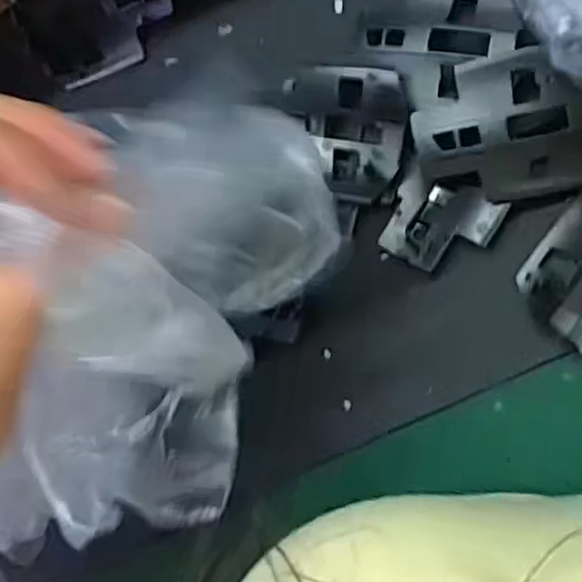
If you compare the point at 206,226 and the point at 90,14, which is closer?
the point at 206,226

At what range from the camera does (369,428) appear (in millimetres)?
320

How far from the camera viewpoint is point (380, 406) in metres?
0.317

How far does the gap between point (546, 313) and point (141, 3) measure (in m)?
0.209

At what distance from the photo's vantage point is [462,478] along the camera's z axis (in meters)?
0.318

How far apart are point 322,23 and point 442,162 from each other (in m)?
0.080

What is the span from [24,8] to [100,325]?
0.613 ft

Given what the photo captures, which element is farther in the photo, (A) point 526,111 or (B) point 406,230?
(B) point 406,230

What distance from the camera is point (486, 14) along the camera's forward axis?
268 mm

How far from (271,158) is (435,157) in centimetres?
7.3

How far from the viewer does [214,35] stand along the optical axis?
0.314 m

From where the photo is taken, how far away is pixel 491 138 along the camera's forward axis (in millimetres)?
262

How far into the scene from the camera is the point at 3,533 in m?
0.248

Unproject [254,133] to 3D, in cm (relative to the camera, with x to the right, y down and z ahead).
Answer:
(-1.0, -4.6, 22.0)

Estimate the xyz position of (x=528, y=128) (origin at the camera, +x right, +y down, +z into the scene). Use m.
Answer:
(0.086, -0.059, 0.262)

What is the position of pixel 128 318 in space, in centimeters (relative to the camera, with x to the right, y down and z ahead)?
(-4.2, 0.7, 20.5)

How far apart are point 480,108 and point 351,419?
5.50 inches

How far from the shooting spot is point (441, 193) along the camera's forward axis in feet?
0.966

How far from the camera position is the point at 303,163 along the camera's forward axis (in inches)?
9.04

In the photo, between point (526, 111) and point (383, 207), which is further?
point (383, 207)

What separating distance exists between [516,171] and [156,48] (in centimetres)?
16.2

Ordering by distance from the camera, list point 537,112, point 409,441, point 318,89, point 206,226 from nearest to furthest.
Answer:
point 206,226 < point 537,112 < point 318,89 < point 409,441

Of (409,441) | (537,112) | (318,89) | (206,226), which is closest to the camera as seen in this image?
(206,226)
